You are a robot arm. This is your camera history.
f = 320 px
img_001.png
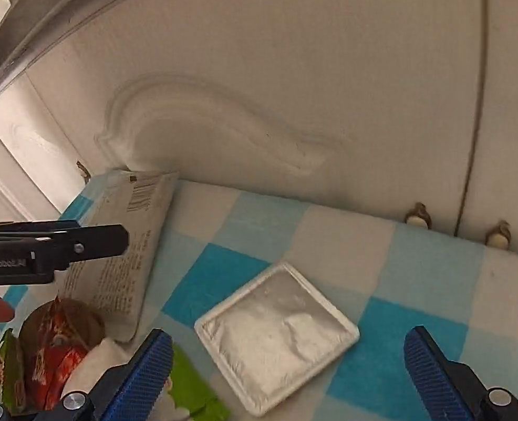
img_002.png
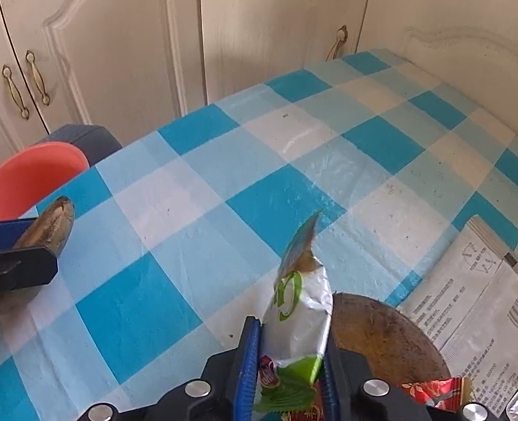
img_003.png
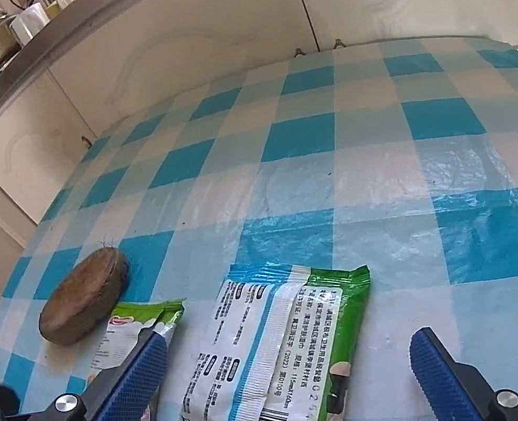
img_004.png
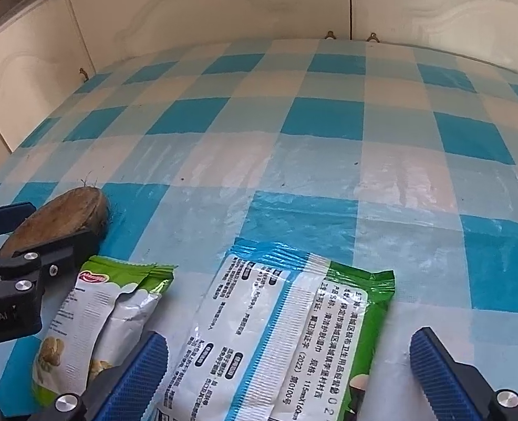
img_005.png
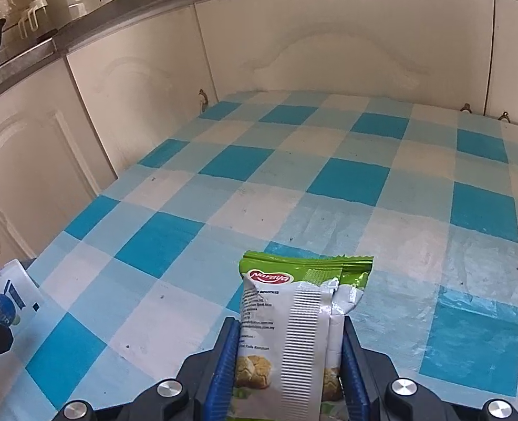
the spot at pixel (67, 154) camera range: 68.1 cm
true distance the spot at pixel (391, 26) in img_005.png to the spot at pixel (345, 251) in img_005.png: 28.9 cm
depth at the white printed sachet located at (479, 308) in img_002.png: 14.3 cm
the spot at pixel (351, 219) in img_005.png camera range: 21.3 cm
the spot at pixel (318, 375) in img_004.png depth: 9.2 cm
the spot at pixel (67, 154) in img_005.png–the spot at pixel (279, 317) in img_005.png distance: 76.7 cm
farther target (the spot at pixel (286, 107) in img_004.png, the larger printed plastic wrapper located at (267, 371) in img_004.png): the spot at pixel (286, 107) in img_004.png
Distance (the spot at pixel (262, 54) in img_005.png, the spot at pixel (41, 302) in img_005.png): 39.7 cm
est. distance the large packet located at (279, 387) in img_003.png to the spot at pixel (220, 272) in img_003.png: 8.2 cm
